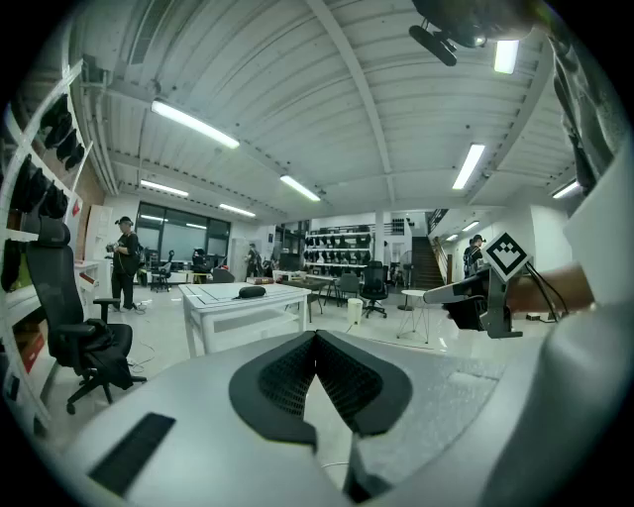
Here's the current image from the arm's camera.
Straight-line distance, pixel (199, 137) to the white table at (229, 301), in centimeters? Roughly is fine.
about 282 centimeters

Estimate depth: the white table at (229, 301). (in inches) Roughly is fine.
about 26 inches

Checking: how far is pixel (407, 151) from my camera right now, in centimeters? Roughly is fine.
about 193 centimeters

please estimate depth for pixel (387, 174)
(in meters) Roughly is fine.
about 2.44 meters

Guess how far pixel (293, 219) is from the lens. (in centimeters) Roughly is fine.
about 528 centimeters

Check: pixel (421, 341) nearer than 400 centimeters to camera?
yes

